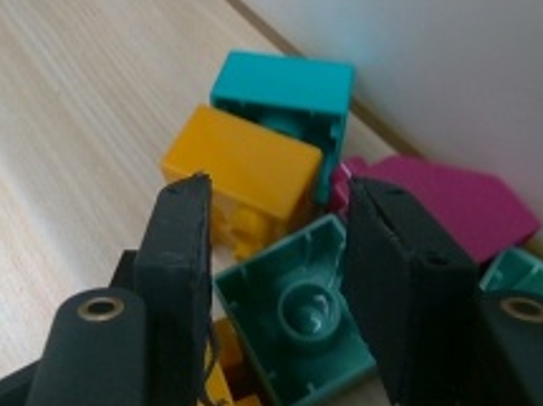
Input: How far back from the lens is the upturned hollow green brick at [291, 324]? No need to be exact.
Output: Approximately 0.12 m
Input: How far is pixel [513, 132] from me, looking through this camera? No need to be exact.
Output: Approximately 0.11 m
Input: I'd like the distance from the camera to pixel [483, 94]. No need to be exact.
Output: Approximately 0.11 m
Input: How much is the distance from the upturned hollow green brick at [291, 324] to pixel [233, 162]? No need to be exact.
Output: Approximately 0.04 m
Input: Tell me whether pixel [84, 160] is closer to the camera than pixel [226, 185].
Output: No
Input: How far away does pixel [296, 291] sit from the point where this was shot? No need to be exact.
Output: Approximately 0.12 m
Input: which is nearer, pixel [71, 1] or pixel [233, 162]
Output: Pixel [233, 162]
